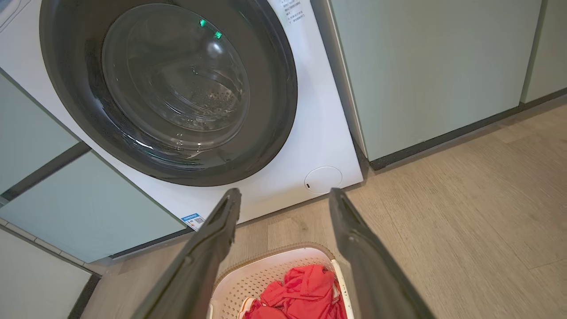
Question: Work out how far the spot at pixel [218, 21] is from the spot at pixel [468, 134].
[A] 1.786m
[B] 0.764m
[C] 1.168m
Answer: B

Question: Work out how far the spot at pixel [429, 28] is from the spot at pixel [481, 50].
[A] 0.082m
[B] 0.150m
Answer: B

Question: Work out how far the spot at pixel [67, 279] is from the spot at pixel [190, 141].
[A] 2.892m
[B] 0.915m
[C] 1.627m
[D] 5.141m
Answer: B

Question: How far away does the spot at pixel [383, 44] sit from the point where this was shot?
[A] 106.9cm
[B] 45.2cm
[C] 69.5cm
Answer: B

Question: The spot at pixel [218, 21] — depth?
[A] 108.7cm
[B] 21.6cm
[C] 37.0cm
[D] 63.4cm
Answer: C

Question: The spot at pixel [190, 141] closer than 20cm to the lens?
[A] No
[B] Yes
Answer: A

